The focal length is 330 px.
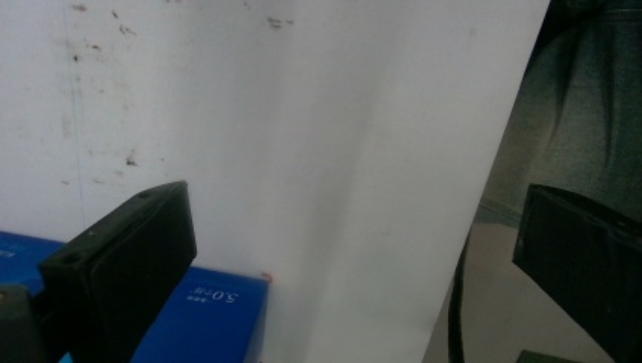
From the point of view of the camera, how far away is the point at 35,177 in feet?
0.82

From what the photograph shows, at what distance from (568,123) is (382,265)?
23.9 cm

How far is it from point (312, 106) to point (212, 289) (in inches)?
5.99

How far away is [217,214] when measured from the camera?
9.86 inches

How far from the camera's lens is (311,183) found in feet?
0.78

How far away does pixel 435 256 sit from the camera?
25.4 cm

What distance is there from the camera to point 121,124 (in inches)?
9.13

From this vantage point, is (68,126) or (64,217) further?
(64,217)

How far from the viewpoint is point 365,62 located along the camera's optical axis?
211 mm

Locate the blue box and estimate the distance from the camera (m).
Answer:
[205,318], 0.217 m

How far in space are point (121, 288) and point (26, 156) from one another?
0.853ft

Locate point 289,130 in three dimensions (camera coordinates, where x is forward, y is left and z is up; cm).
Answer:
(22.7, 2.2, 3.5)

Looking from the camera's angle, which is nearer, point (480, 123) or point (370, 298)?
point (480, 123)

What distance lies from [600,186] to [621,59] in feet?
0.39

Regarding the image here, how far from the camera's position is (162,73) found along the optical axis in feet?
0.72

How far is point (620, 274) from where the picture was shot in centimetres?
6.4

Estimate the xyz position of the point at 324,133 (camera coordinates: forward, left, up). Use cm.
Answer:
(22.7, -0.2, 3.3)

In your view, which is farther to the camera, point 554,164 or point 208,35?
point 554,164
